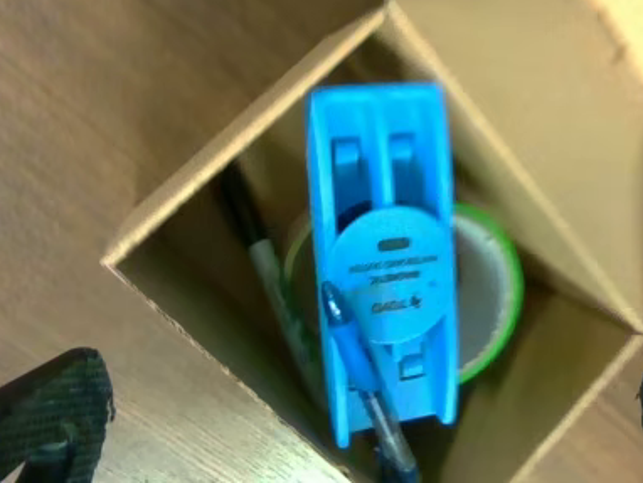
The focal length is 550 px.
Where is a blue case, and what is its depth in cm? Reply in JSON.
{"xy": [379, 165], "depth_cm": 20.6}
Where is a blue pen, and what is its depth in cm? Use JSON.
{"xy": [361, 371], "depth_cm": 20.6}
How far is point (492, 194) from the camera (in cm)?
25.8
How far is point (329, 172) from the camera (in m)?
0.202
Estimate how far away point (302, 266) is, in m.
0.273
